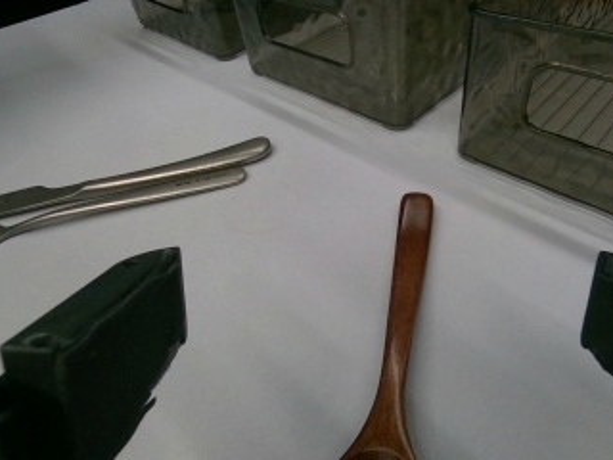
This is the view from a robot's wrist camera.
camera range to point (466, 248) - 17.8 centimetres
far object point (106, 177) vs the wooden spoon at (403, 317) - point (106, 177)
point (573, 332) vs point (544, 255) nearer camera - point (573, 332)
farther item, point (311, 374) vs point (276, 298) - point (276, 298)
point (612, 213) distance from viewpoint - 17.4 centimetres
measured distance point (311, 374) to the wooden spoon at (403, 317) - 4.0 centimetres
